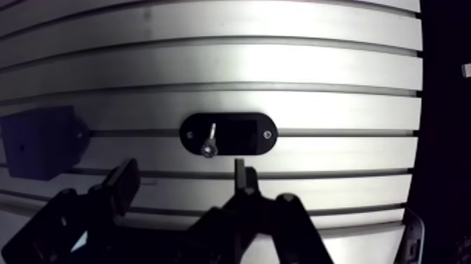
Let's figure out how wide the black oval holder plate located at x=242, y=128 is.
Width-wise, the black oval holder plate located at x=242, y=128 comes in at 1.7 inches.

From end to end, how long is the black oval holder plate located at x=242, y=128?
The maximum extent of the black oval holder plate located at x=242, y=128 is roughly 4.1 inches.

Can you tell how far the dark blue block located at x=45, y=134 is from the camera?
The picture puts the dark blue block located at x=45, y=134 at a depth of 9.3 inches.

